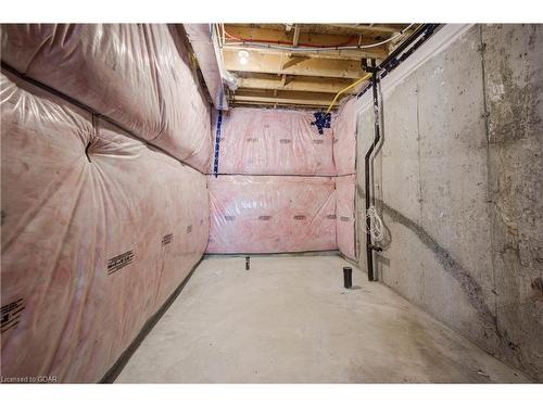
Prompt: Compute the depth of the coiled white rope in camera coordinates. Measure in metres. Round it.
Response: The camera is 3.1 m from the coiled white rope.

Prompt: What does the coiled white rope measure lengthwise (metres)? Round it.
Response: My estimate is 0.4 m.

